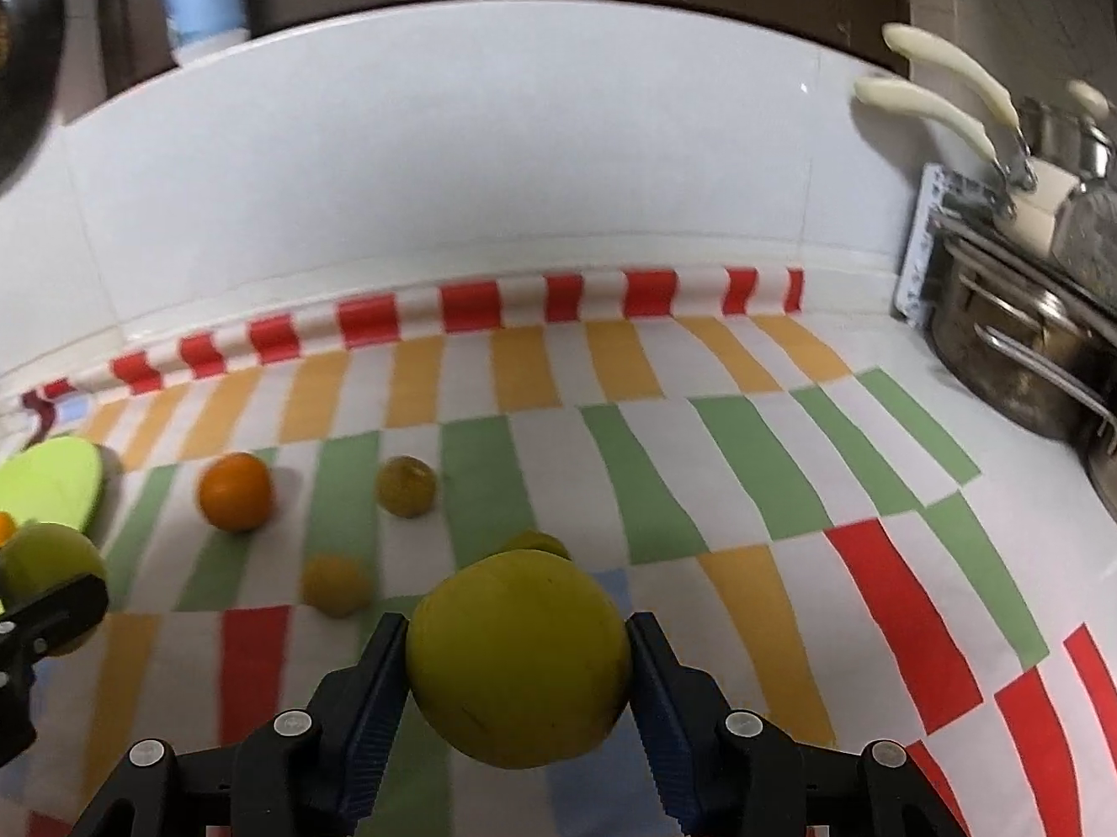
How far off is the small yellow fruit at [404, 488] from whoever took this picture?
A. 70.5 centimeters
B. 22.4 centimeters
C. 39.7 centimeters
B
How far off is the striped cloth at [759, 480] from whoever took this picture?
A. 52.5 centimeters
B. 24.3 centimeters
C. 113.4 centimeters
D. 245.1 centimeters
B
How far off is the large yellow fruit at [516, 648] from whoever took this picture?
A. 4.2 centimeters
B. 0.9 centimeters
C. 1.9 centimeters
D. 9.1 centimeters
D
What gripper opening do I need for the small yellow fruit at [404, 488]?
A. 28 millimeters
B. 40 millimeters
A
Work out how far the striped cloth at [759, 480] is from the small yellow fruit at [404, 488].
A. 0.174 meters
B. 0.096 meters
A
